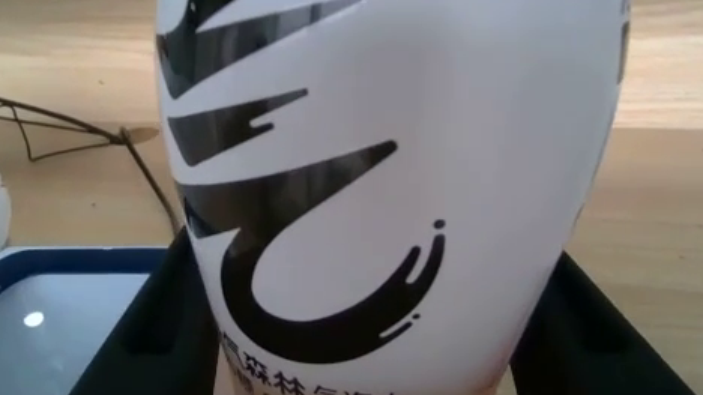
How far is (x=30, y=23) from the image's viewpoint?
1.745 feet

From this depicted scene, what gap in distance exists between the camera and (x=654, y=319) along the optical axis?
0.240m

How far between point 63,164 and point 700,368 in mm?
480

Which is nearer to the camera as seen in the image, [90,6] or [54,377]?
[54,377]

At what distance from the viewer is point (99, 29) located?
51.8 centimetres

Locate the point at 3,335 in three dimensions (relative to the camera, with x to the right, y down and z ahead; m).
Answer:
(-0.102, 0.040, 0.134)

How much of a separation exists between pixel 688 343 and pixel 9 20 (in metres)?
0.673

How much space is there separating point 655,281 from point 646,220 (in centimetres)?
6.3

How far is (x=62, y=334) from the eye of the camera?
0.444 feet

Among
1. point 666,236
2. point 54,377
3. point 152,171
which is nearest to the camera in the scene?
point 54,377

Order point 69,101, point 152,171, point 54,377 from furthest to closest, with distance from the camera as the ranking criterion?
point 69,101
point 152,171
point 54,377

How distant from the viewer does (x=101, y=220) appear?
1.138 feet

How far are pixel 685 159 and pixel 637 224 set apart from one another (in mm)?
109

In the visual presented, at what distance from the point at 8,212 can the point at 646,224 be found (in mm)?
409

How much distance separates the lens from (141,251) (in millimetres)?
162

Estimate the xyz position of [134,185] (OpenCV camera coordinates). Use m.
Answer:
(-0.179, -0.010, 0.395)

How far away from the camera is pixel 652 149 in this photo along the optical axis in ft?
1.302

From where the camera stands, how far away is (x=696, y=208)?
320 millimetres

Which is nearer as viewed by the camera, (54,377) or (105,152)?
(54,377)

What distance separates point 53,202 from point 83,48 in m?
0.240

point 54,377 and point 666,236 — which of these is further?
point 666,236

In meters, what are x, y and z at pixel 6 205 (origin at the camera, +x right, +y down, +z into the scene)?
(-0.229, 0.005, 0.310)

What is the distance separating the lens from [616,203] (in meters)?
0.332
